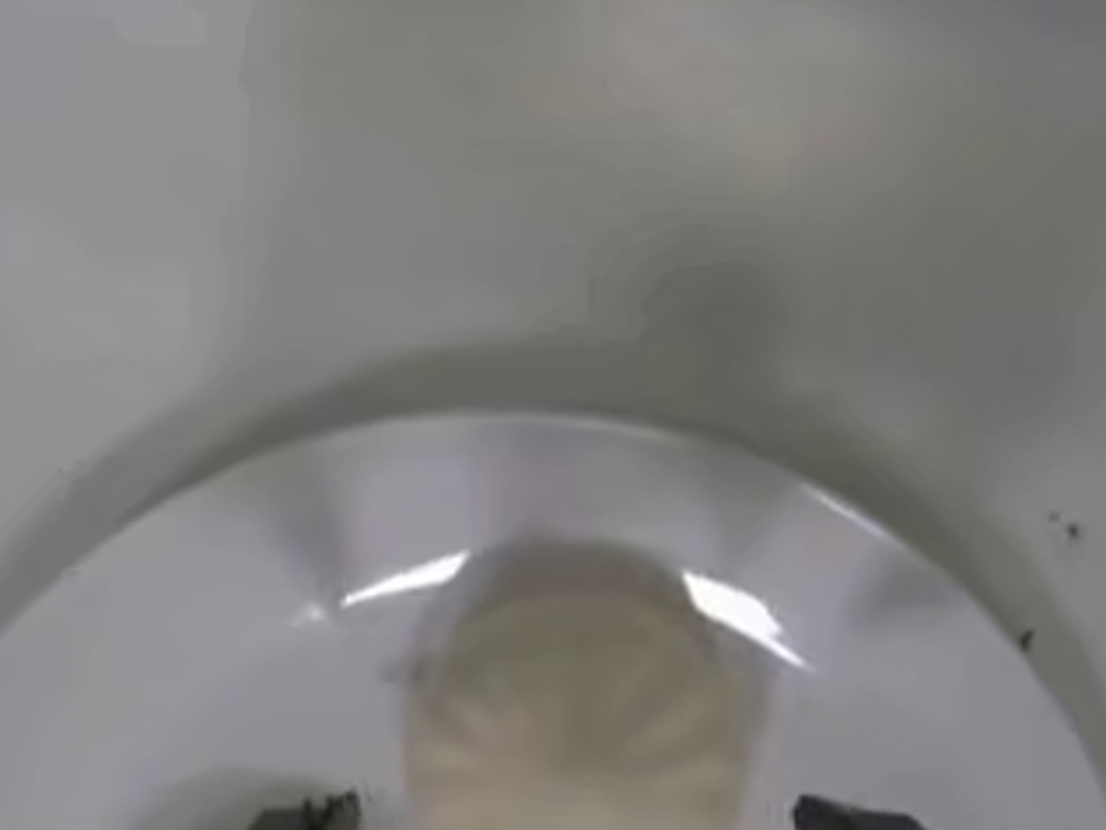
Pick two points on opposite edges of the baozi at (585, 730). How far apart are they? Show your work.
Actual size ≈ 8.7 cm
Edge pixels: (404, 730), (757, 730)
Size in pixels = 757 - 404 = 353 px
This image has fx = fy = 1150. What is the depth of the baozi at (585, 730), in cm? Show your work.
Distance from the camera = focal length · actual size / size in pixels = 1150 · 8.7 / 353 = 28.3 cm
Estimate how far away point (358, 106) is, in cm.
28.7
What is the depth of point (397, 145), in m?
0.29
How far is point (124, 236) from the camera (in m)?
0.28
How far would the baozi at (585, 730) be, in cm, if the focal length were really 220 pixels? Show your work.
Distance from the camera = focal length · actual size / size in pixels = 220 · 8.7 / 353 = 5.4 cm
